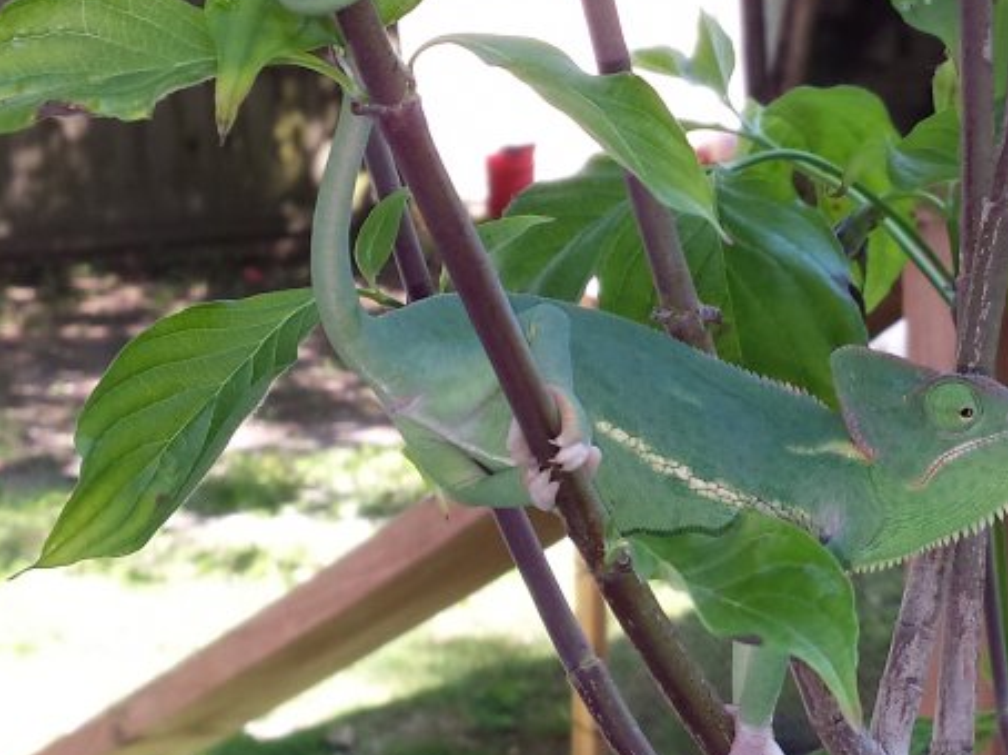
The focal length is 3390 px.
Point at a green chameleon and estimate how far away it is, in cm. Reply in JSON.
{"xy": [684, 434], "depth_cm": 76.8}
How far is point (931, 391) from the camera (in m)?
0.851
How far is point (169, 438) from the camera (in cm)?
83.3
